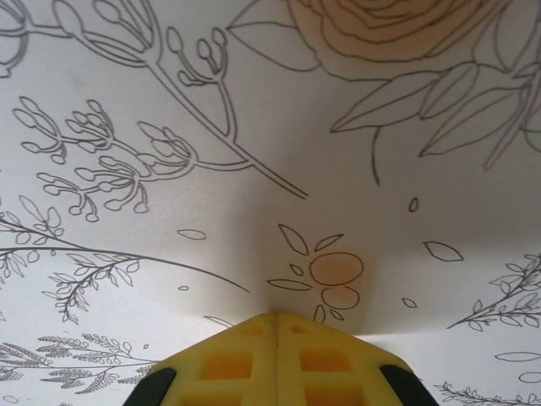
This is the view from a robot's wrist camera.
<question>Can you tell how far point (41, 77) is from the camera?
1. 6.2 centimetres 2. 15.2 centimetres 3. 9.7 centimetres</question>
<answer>1</answer>
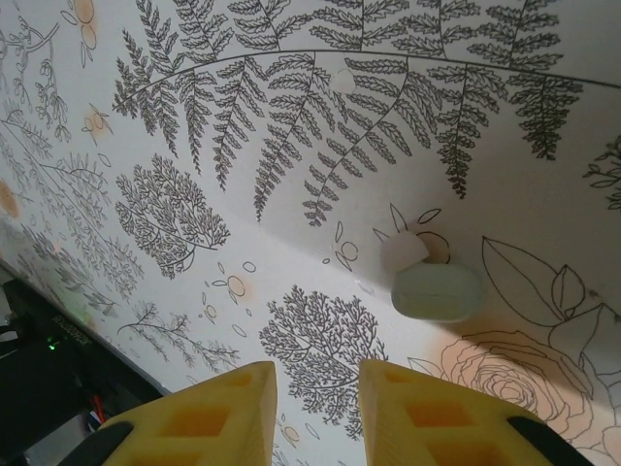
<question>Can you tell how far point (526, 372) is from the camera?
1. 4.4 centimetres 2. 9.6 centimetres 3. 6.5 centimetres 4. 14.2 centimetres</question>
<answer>2</answer>
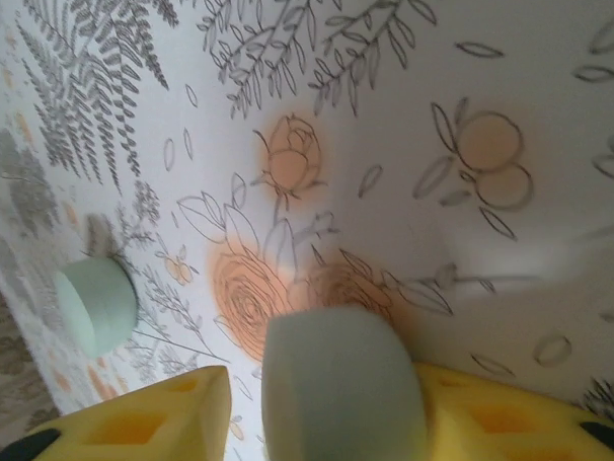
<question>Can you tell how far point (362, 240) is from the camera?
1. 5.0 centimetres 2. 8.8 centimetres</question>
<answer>2</answer>
